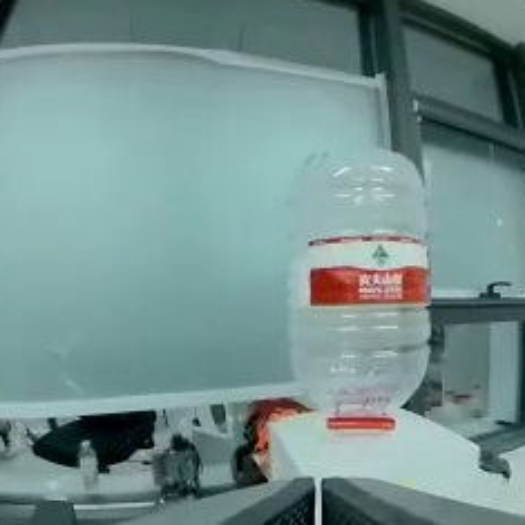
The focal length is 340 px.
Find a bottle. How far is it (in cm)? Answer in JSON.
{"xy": [360, 327], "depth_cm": 47.1}
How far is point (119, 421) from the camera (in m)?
1.308
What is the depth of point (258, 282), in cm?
105.3
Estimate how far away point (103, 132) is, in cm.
87.0
